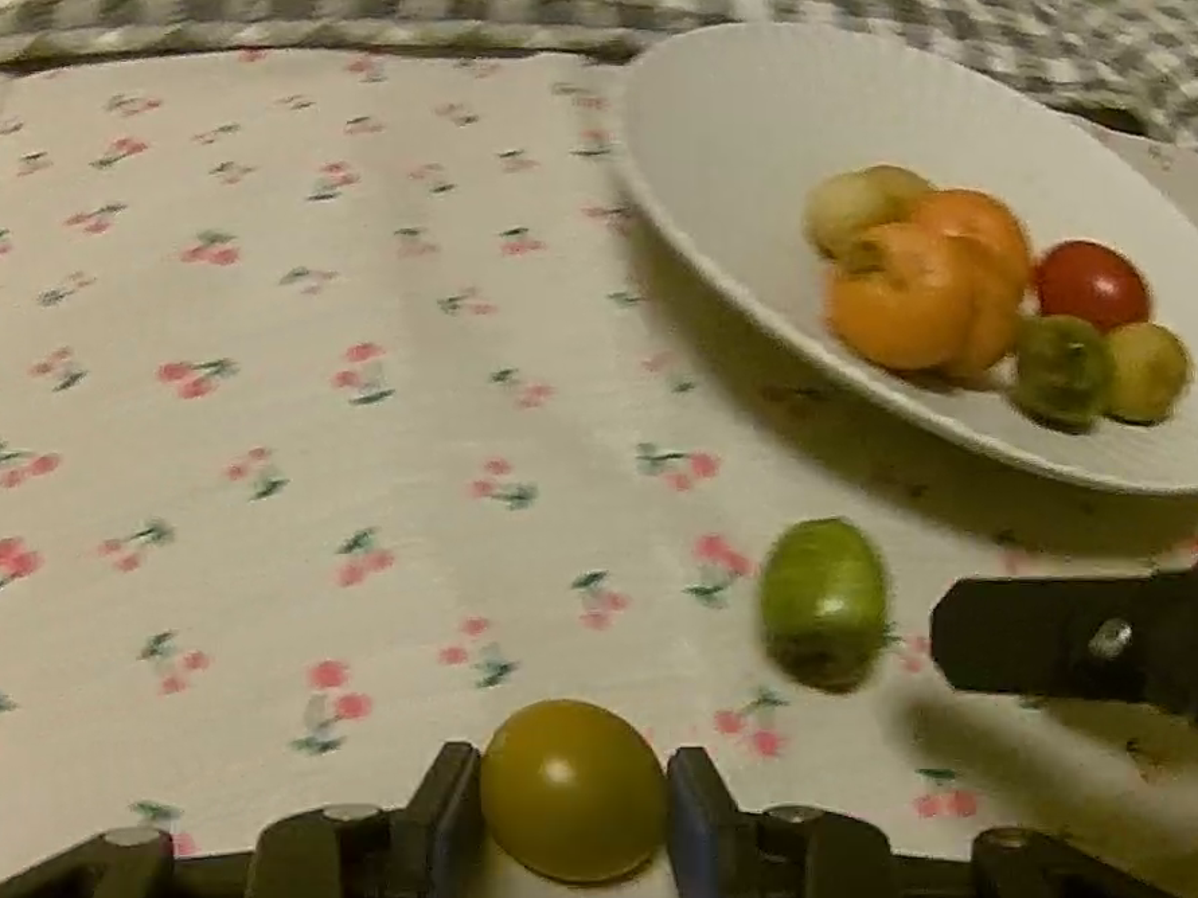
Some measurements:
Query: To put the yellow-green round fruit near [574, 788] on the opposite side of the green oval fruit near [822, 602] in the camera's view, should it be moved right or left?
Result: right
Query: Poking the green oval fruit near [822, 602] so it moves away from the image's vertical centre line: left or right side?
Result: left
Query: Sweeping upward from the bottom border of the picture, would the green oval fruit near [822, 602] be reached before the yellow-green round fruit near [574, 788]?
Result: no
